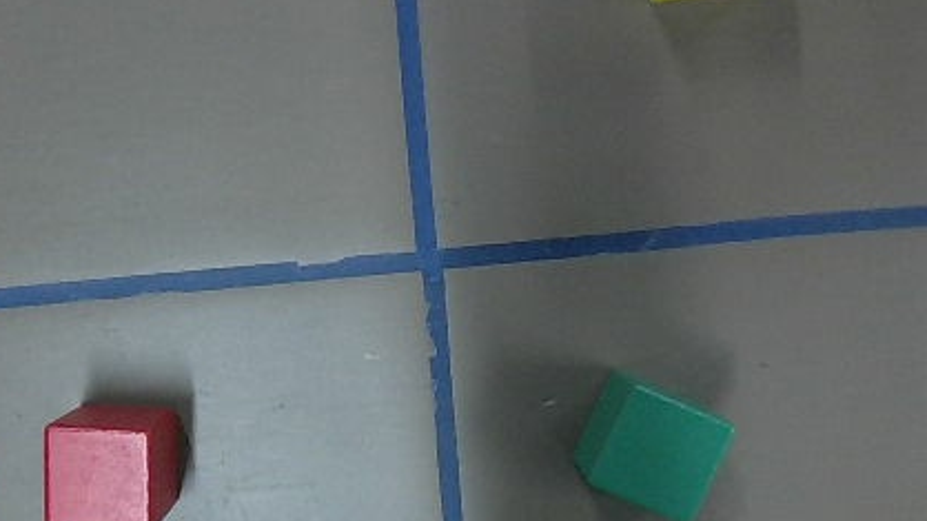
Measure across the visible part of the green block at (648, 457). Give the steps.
Real size ≈ 4.9 cm
Opposite edges: (629, 500), (675, 397)
Size in the image = √((675 − 629)² + (500 − 397)²) = 113 px
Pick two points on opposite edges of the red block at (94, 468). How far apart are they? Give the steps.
Real size ≈ 6.4 cm
Opposite edges: (45, 468), (180, 468)
Size in the image = 180 − 45 = 135 px
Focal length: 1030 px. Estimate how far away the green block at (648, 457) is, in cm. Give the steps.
Depth = focal length × real size / size in the image = 1030 × 4.9 / 113 = 44.7 cm
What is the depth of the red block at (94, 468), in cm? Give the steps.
Depth = focal length × real size / size in the image = 1030 × 6.4 / 135 = 48.8 cm
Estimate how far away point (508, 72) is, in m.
0.471
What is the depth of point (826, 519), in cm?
49.8
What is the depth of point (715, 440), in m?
0.442
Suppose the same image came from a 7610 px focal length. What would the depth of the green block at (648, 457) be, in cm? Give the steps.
Depth = focal length × real size / size in the image = 7610 × 4.9 / 113 = 330.0 cm
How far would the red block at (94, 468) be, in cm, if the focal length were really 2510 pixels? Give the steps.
Depth = focal length × real size / size in the image = 2510 × 6.4 / 135 = 119.0 cm
